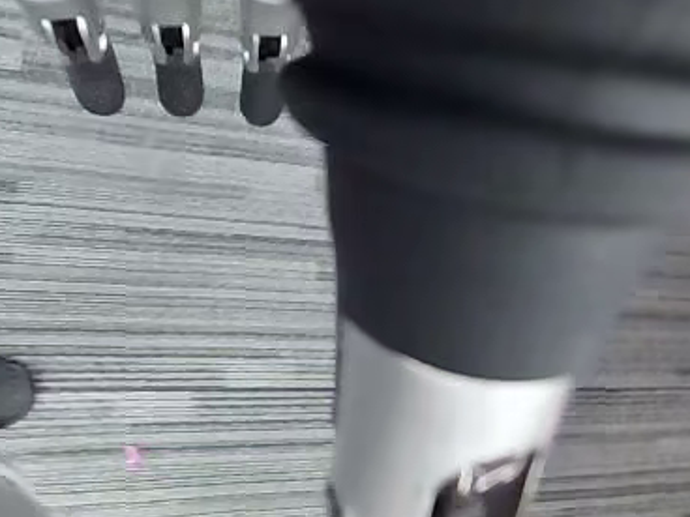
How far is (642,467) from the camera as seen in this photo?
859 millimetres

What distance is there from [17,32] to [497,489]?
60.8 cm

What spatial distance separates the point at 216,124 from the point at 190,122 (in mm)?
30

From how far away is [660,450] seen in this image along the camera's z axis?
87.7 centimetres

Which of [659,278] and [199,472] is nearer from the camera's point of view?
[199,472]

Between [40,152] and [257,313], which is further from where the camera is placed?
[257,313]

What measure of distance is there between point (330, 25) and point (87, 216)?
55.1cm

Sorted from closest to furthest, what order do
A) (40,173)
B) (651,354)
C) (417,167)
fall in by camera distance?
(417,167) → (40,173) → (651,354)

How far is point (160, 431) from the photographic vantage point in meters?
0.57

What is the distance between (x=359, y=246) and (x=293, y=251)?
583mm

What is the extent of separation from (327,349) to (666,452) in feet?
1.76

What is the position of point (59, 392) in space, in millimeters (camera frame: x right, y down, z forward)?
(-280, 131, 528)

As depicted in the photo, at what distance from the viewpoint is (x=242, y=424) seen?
613 mm

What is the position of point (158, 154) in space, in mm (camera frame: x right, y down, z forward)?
(-201, -113, 579)

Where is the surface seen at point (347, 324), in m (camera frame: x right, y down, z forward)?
(0.000, 0.008, 0.073)

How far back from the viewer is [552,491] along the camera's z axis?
2.591 ft

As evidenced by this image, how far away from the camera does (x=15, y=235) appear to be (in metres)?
0.51

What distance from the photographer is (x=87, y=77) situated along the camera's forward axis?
0.515 ft

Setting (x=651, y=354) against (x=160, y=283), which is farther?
(x=651, y=354)

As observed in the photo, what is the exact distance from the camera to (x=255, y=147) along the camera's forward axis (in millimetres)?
632

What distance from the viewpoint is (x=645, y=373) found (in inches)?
34.47

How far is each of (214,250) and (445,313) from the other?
0.56m

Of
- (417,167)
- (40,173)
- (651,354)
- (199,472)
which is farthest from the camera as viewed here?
(651,354)
